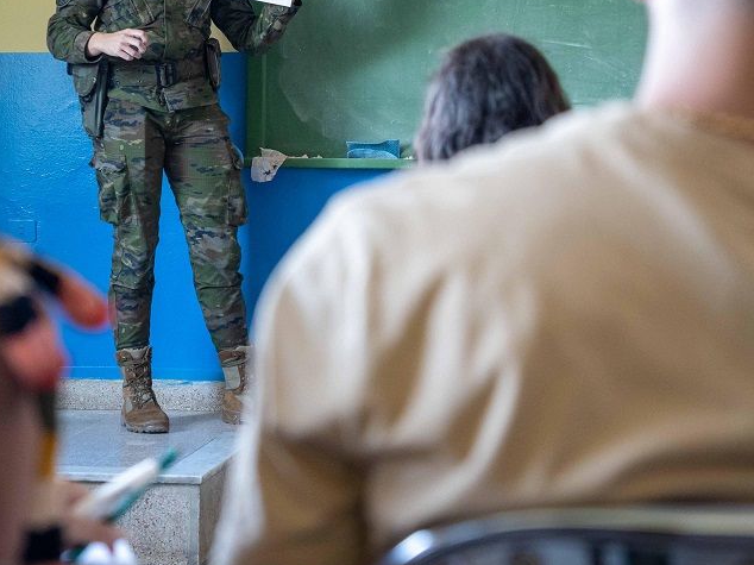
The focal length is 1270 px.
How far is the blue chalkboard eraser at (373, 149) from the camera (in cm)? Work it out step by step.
Endpoints: (346, 149), (401, 149)
Actual size ≈ 19.1 cm
Size in pixels = 401 - 346 = 55 px
Depth = focal length × actual size / size in pixels = 1270 × 19.1 / 55 = 441.0 cm
